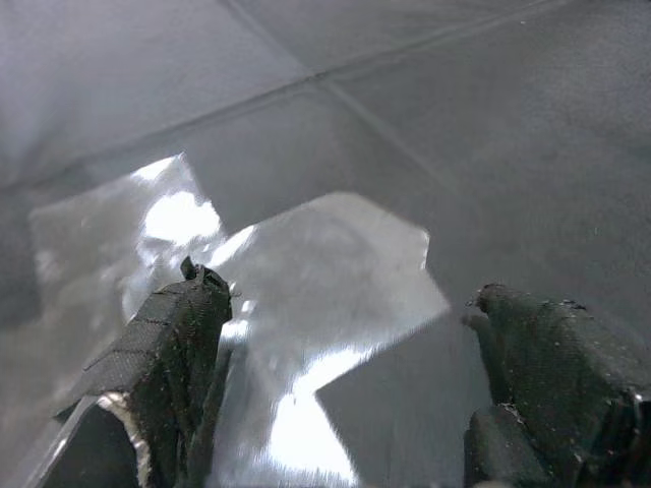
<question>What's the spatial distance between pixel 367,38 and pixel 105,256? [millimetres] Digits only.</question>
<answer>193</answer>
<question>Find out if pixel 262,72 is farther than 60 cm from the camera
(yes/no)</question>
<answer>No.</answer>
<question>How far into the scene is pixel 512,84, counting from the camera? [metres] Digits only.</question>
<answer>0.208</answer>
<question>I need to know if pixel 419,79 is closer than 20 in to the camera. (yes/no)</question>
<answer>Yes.</answer>
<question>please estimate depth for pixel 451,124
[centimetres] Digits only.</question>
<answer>19.1</answer>
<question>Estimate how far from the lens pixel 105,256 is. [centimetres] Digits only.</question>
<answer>14.6</answer>
